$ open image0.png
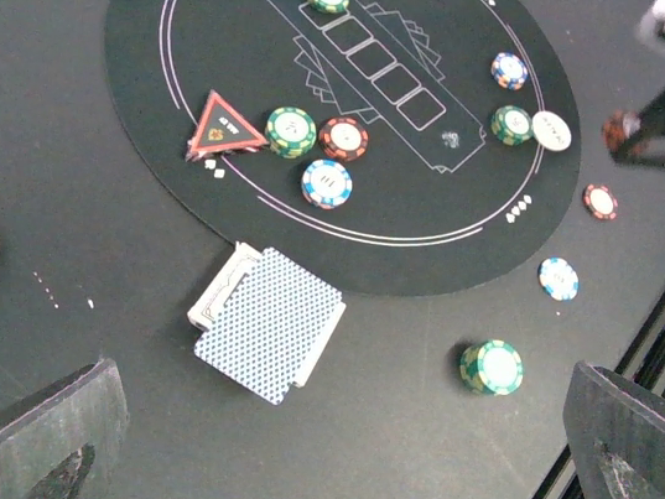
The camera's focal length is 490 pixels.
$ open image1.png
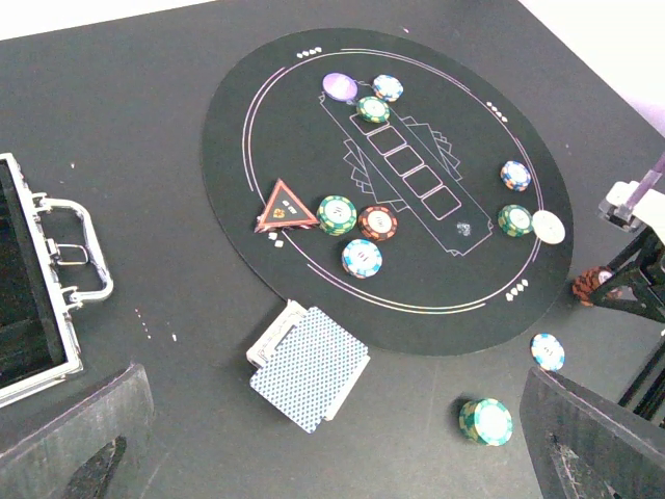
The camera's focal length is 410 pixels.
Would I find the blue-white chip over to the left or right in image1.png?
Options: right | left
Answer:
right
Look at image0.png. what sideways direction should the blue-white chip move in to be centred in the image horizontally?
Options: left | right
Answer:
left
